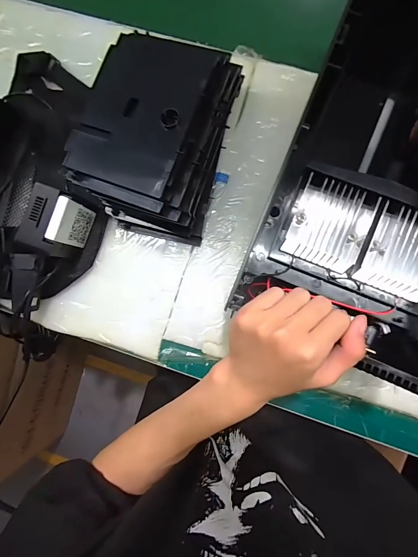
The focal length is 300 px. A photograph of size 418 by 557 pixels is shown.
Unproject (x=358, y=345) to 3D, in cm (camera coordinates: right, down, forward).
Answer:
(11.2, 5.0, 22.6)

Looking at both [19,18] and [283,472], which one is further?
[19,18]

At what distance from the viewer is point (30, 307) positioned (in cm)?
37.7

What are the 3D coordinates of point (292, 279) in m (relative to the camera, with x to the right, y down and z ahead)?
(0.083, 0.001, 0.298)

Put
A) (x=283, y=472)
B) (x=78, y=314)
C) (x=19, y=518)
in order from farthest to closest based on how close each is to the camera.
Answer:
(x=78, y=314), (x=283, y=472), (x=19, y=518)

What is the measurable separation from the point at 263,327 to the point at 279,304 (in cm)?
2.4

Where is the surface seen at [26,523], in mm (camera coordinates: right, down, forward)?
(-161, 216, 265)

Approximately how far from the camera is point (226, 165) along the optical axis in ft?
1.304

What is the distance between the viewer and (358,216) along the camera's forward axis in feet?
0.912

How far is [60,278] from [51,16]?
1.239 feet

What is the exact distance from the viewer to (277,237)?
0.296 metres

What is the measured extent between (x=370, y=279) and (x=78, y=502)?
34.2cm

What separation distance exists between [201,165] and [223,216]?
0.272 feet

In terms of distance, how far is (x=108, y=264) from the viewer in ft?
1.336

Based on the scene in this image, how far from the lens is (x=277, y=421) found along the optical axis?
1.357ft

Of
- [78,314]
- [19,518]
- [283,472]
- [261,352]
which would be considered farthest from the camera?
[78,314]

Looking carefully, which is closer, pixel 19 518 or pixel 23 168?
pixel 19 518

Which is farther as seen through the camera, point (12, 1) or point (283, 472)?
point (12, 1)

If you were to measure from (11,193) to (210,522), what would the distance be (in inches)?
17.81

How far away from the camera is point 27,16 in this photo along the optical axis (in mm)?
432

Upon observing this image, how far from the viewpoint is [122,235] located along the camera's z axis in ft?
1.329

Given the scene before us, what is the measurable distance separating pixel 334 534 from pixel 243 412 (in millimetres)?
142

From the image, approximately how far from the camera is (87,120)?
0.324 metres
